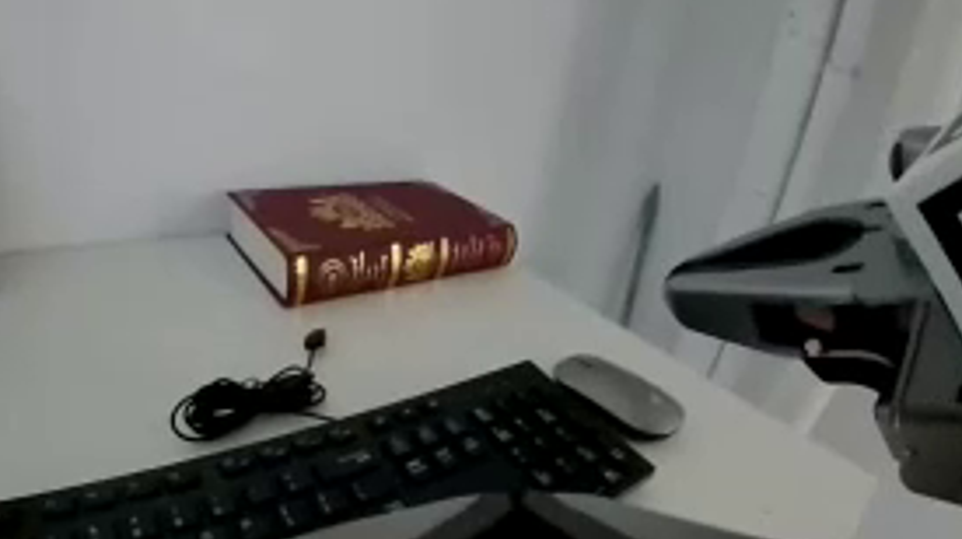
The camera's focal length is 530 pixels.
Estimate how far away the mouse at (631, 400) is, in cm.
41.0
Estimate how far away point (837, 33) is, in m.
0.618
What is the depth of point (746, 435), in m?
0.377
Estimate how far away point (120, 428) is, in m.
0.265
